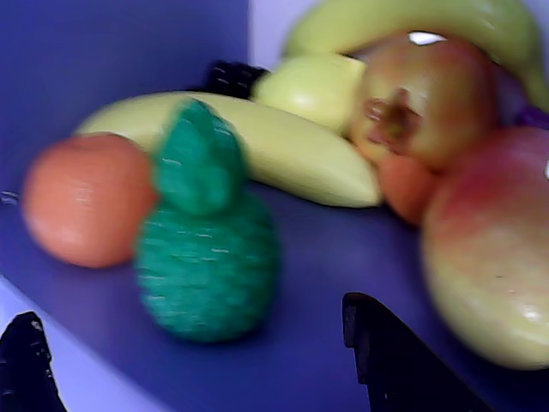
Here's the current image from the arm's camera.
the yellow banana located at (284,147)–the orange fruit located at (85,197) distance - 3.6 in.
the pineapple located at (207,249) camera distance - 5.9 in.
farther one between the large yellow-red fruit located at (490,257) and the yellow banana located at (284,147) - The yellow banana.
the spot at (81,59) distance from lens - 12.0 in.
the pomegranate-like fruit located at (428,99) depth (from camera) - 8.9 in.
